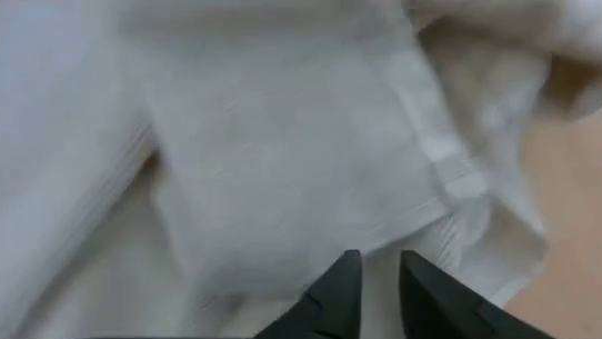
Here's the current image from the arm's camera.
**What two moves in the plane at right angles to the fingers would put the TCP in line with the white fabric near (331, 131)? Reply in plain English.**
Adjust 1.7 cm to the left and 3.5 cm up.

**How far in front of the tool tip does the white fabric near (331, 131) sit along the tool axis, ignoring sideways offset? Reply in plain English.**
Approximately 2.6 cm.

